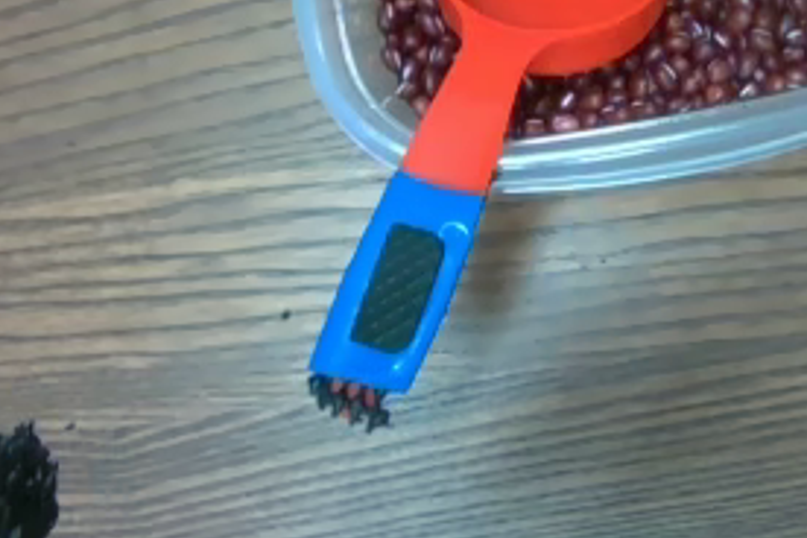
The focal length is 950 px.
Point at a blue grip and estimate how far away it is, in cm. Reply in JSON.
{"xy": [419, 235], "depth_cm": 20.0}
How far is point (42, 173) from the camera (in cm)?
29.9
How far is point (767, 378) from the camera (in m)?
0.28
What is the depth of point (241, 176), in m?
0.29
